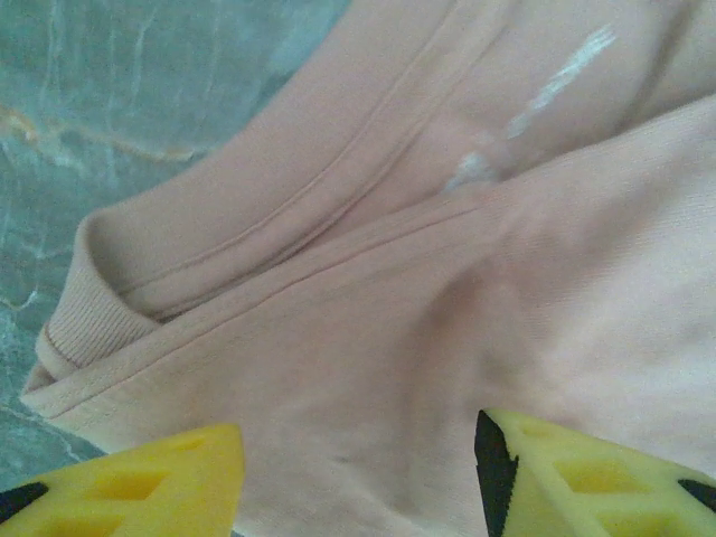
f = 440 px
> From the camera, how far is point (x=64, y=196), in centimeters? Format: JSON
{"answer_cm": 10.1}
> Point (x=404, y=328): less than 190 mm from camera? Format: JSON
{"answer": true}
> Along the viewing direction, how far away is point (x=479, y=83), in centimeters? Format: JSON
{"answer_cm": 9.2}
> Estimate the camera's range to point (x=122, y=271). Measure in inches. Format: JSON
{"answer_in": 4.0}
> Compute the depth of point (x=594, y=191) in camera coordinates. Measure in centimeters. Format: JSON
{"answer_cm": 9.9}
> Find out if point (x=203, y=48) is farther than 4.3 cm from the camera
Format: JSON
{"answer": true}
